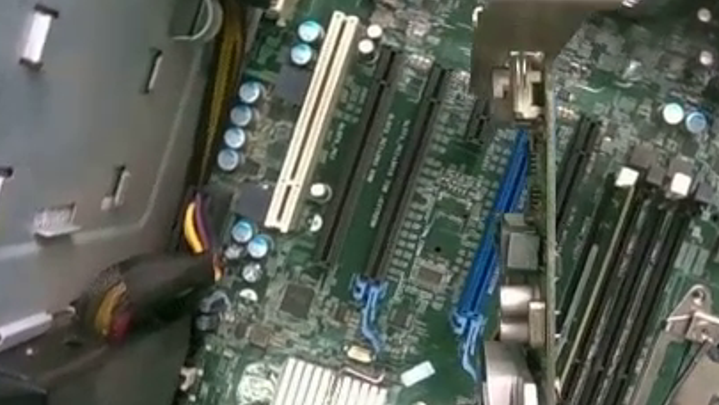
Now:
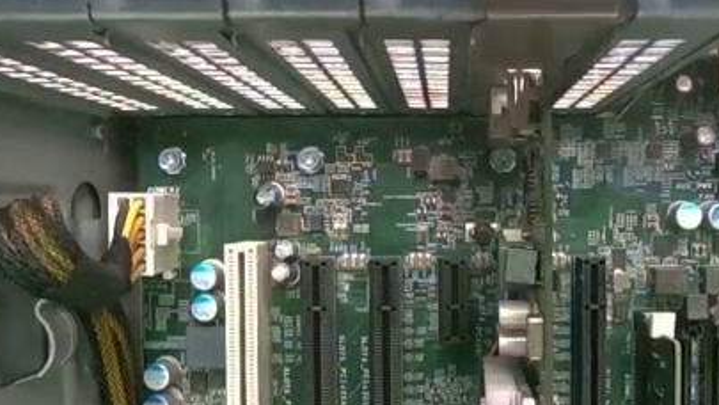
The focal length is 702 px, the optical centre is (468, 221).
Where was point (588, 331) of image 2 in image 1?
[571, 169]
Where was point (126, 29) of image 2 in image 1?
out of view
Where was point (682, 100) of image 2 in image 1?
[698, 30]
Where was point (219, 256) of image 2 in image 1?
[325, 21]
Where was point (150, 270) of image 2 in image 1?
[278, 6]
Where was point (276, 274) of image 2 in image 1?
[362, 47]
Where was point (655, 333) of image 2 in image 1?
[620, 182]
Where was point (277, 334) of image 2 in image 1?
[345, 96]
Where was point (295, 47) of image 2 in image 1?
out of view
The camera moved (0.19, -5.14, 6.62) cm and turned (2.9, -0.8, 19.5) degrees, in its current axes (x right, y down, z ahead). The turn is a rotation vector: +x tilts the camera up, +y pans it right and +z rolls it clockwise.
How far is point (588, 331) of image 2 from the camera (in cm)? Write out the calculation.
In image 1: (571, 169)
Lens distortion: small
With the camera's turn undone = (571, 169) rotated by (-2.9, 0.8, -19.5) degrees = (563, 171)
Parallax in y = 171 − 331 = -160 px
Pixels from centre = 171 − 221 = -50 px
Depth = (focal length × move down − pixels from centre × move ahead) ÷ parallax = (702 × (-5.14) − (-50) × 6.62) ÷ (-160) = (-3608.28 − (-331)) ÷ (-160) = -3277.28 ÷ (-160) = 20.5 cm
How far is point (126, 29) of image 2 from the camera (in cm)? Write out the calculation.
In image 1: out of view, so can't triangulate
Estimated depth ≈ 11.0 cm
